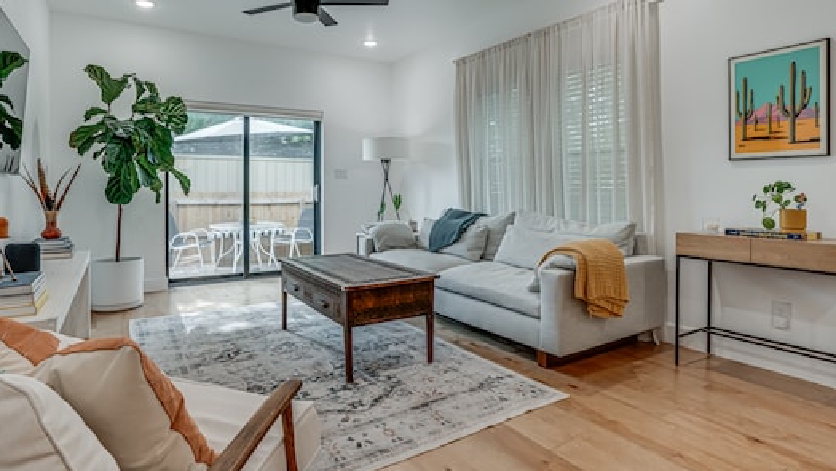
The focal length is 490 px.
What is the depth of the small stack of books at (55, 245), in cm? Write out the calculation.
Endpoints: (39, 249), (74, 245)
True size ~ 24.0 cm
Size in the image = sqrt((74 - 39)**2 + (249 - 245)**2) = 35 px
Distance from the camera = focal length * true size / size in the image = 490 * 24.0 / 35 = 336.0 cm
